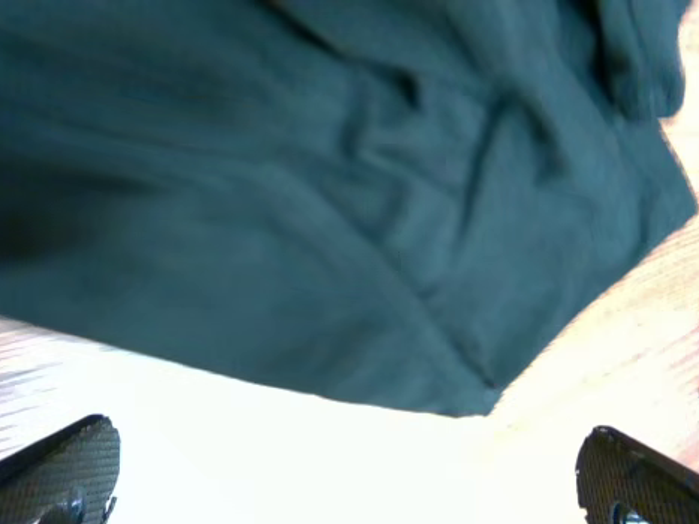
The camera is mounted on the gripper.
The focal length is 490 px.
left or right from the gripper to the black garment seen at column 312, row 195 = left
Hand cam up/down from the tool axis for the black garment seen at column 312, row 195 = up
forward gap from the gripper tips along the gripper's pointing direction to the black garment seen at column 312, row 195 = 9.7 cm
